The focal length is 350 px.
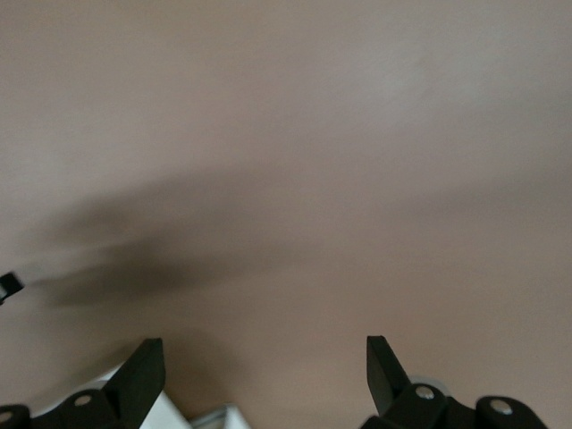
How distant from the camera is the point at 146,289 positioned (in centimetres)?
43.3

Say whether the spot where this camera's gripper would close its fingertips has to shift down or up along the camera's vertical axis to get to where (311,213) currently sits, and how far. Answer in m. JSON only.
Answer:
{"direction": "up", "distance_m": 0.063}

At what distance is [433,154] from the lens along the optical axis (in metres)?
0.396

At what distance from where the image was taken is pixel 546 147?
39.5 cm

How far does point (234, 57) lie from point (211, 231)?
199 mm

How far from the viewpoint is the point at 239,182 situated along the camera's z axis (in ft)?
1.325

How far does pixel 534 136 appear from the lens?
392mm

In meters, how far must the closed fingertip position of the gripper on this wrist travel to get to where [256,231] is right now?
0.258

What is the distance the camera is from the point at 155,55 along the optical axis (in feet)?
1.216

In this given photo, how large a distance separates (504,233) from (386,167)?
171 millimetres

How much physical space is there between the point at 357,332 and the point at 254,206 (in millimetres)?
211

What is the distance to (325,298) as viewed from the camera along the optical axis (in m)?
0.438

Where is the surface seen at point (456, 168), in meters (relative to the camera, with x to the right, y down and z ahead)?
(0.195, -0.055, 0.400)

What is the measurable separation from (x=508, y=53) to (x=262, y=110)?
0.274 meters

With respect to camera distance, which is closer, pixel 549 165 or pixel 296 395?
pixel 549 165

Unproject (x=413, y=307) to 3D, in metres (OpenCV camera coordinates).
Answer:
(0.160, 0.118, 0.442)

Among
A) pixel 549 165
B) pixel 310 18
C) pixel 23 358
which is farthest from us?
pixel 23 358

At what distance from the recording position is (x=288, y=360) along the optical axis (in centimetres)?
45.9

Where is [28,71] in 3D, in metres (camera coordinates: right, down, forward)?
(-0.283, -0.158, 0.373)

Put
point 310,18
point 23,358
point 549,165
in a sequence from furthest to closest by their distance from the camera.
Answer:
point 23,358 → point 549,165 → point 310,18

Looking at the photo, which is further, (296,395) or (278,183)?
(296,395)

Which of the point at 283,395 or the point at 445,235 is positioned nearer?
the point at 445,235

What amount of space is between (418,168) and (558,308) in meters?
0.268

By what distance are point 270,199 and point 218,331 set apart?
0.186 metres

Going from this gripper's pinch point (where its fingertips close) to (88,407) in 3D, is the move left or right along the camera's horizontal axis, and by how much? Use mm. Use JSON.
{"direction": "left", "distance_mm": 47}

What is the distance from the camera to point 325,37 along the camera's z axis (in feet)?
1.205

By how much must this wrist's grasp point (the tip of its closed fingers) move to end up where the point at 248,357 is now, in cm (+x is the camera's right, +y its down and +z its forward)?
(-4.1, 12.7, 29.3)
